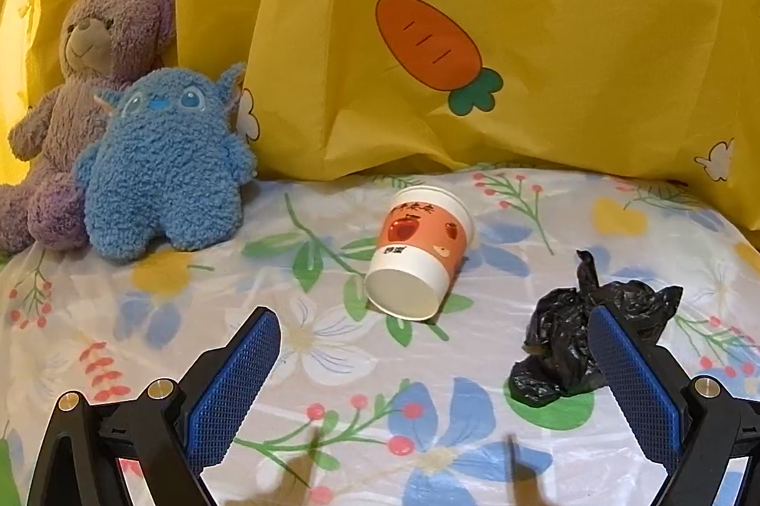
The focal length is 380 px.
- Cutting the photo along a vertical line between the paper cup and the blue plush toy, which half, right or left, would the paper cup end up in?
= right
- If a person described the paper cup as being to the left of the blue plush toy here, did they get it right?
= no
